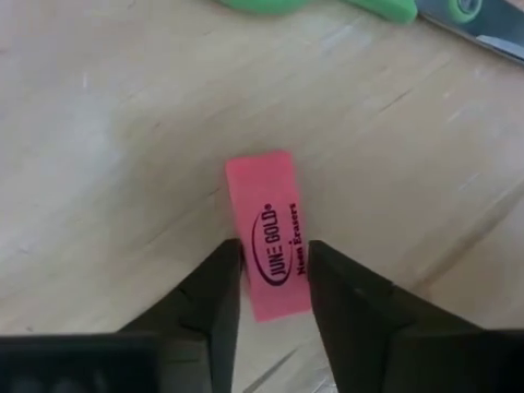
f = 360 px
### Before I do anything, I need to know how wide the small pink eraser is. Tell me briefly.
roughly 1.7 cm

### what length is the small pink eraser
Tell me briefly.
Maybe 4.6 cm.

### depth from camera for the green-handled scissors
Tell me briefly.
Depth: 10.9 cm.

